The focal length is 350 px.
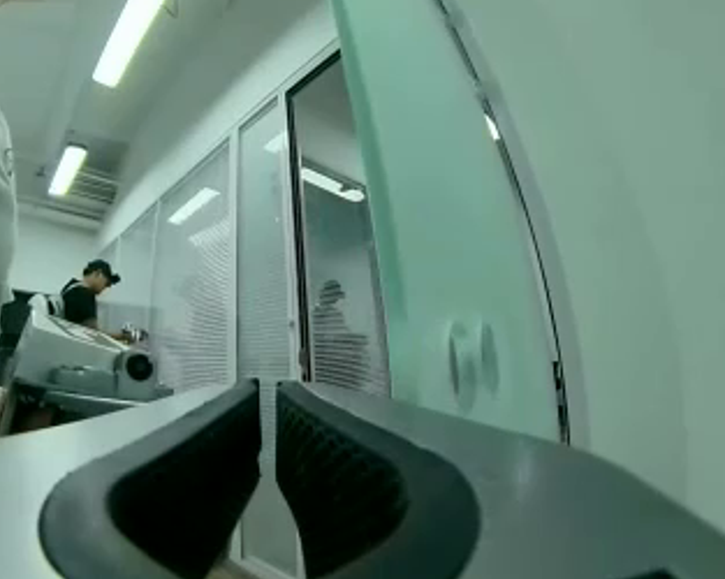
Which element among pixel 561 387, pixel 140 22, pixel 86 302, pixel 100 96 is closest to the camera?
pixel 561 387

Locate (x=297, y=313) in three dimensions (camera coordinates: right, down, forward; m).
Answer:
(-0.240, 0.096, 1.328)

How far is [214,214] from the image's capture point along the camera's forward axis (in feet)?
6.09

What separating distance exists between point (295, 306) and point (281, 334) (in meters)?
0.15

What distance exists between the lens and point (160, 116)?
106.32 inches

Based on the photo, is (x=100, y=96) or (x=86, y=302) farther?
(x=100, y=96)

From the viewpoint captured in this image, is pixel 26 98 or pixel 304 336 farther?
pixel 26 98

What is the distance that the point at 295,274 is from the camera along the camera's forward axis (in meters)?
1.36

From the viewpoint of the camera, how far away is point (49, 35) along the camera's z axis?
1.59 m

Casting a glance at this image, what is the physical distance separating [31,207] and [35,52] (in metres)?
2.47

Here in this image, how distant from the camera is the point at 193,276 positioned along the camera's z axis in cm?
194.8

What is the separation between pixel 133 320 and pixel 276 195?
6.673 feet

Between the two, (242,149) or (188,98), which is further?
(188,98)

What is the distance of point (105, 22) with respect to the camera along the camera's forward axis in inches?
67.05

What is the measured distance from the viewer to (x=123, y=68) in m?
1.52

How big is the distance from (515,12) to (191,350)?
214.4 cm

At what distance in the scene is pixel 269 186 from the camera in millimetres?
1522

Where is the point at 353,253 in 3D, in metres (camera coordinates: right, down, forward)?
(-0.030, -0.121, 1.215)

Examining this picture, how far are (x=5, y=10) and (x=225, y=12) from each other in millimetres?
1851

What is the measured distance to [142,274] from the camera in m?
2.53

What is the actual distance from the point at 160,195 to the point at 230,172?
1123 mm

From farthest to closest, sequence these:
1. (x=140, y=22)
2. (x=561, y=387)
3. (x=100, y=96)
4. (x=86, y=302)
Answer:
(x=100, y=96) → (x=86, y=302) → (x=140, y=22) → (x=561, y=387)

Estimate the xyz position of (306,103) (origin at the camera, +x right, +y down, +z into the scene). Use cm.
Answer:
(-21.9, -82.7, 140.1)
